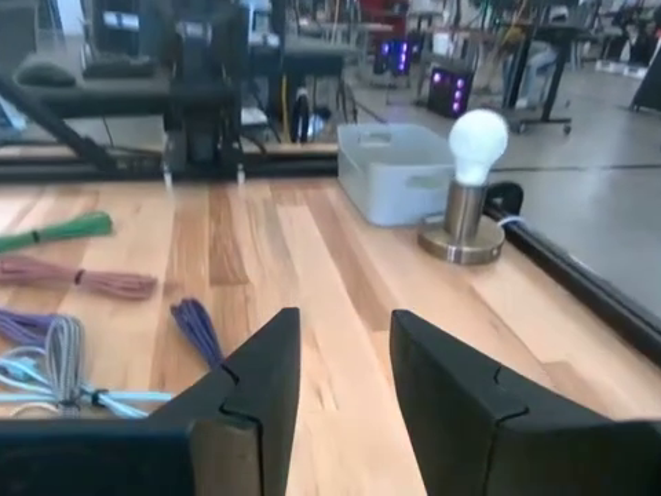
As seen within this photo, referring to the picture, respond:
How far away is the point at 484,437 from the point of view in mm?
63

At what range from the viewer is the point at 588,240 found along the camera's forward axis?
2671mm

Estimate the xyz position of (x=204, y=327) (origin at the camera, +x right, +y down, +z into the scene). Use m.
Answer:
(-0.103, 0.064, 0.359)

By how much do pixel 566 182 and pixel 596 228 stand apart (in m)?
0.81

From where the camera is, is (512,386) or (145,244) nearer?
(512,386)

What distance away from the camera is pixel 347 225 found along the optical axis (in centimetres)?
56.9

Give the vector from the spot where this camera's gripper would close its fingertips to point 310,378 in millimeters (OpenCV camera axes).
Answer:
(-19, 79, 227)

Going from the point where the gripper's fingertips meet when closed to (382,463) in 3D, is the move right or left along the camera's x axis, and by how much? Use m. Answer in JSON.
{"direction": "right", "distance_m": 0.028}

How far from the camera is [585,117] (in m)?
5.39

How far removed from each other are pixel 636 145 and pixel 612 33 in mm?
1438

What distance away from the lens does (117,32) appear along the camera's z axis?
0.43 meters

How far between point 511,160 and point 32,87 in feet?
12.44

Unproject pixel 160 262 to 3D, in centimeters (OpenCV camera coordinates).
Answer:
(-17.8, 1.5, 45.9)

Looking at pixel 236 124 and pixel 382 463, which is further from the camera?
pixel 236 124

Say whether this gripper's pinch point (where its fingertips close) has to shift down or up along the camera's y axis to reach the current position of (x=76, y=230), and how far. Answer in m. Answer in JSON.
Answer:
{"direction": "up", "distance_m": 0.039}

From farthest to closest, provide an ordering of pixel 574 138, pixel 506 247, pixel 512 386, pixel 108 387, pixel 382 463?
pixel 574 138
pixel 506 247
pixel 108 387
pixel 382 463
pixel 512 386

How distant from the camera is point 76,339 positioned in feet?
1.04

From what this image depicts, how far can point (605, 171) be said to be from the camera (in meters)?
3.86

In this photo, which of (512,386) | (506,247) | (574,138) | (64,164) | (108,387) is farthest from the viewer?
(574,138)

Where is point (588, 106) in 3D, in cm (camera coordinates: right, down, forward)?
(305.5, -167.4, 548.0)

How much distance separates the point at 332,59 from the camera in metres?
1.07

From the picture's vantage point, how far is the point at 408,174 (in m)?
0.53

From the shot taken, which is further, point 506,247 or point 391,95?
point 391,95

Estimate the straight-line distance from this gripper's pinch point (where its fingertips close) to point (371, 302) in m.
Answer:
0.32

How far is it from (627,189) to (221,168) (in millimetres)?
3697

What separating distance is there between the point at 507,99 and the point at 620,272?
313.5 cm

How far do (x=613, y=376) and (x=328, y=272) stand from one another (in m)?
0.26
